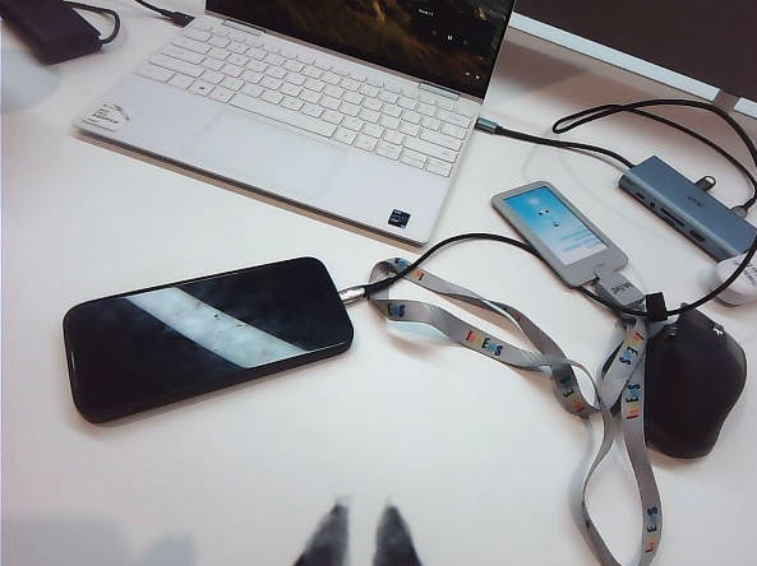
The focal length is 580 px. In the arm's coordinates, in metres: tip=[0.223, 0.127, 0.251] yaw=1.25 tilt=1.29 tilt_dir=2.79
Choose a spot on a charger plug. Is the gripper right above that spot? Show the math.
Charger plug: pixel (351, 293)
Going straight down, the gripper lands: below the picture
Offset right in the picture ≈ -0.016 m
Offset up in the picture ≈ 0.232 m
Picture right, in the arm's axes = (cos(yaw), sin(yaw)) = (cos(1.25), sin(1.25)) = (0.315, 0.949)
Picture up, in the arm's axes = (-sin(yaw), cos(yaw)) = (-0.949, 0.315)
Move = offset right × picture right + offset up × picture up = -0.016 × (0.315, 0.949) + 0.232 × (-0.949, 0.315) = (-0.225, 0.058) m
Goal = tip + move = (0.223, 0.127) + (-0.225, 0.058) = (-0.002, 0.185) m
Length of the move = √((-0.225)² + 0.058²) = 0.232 m
Lined up (within 0.02 m)? 0.232 ≥ 0.02, so no
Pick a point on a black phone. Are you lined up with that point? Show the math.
Black phone: pixel (206, 334)
Going straight down, the gripper lands: below the picture
Offset right in the picture ≈ -0.102 m
Offset up in the picture ≈ 0.182 m
Picture right, in the arm's axes = (cos(yaw), sin(yaw)) = (cos(1.25), sin(1.25)) = (0.315, 0.949)
Picture up, in the arm's axes = (-sin(yaw), cos(yaw)) = (-0.949, 0.315)
Move = offset right × picture right + offset up × picture up = -0.102 × (0.315, 0.949) + 0.182 × (-0.949, 0.315) = (-0.205, -0.039) m
Goal = tip + move = (0.223, 0.127) + (-0.205, -0.039) = (0.018, 0.088) m
Length of the move = √((-0.205)² + (-0.039)²) = 0.209 m
Lined up (within 0.02 m)? 0.209 ≥ 0.02, so no
